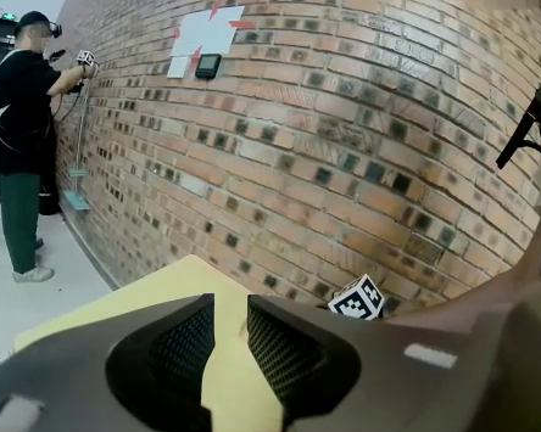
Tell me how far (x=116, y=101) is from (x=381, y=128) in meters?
1.198

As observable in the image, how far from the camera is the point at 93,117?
2.479 ft

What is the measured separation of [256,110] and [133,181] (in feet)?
2.198

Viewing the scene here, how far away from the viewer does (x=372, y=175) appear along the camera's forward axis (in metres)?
0.461

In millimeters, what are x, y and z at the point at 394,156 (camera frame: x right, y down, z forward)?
(321, -146, 436)

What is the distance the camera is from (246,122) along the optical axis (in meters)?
0.521

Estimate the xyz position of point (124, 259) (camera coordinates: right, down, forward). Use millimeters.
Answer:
(-843, 275, 856)

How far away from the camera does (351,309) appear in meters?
0.313

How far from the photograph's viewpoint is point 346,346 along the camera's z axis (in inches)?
2.18

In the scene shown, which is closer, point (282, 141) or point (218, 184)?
point (282, 141)

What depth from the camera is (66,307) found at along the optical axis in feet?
2.219

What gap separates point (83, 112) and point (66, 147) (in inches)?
20.48

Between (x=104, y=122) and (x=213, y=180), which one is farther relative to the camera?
(x=104, y=122)

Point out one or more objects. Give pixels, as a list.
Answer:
- person (24, 134)

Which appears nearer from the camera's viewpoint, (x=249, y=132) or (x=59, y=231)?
(x=249, y=132)

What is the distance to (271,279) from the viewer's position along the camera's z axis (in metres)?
0.597

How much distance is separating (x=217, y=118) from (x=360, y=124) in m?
0.426

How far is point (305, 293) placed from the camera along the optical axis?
572mm
